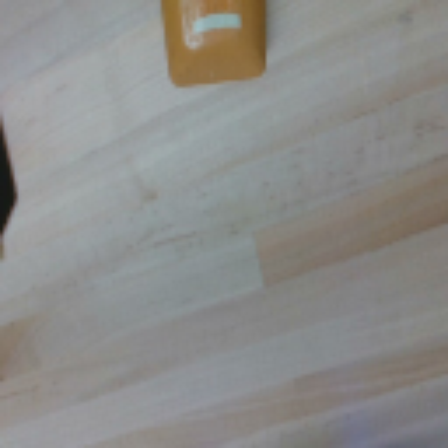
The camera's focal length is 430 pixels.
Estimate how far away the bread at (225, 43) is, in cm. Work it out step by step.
True size ~ 4.3 cm
Endpoints: (166, 43), (264, 43)
Size in pixels = 264 - 166 = 98 px
Distance from the camera = focal length * true size / size in pixels = 430 * 4.3 / 98 = 18.9 cm
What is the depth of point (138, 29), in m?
0.210
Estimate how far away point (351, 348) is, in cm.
30.4
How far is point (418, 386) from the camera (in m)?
0.323
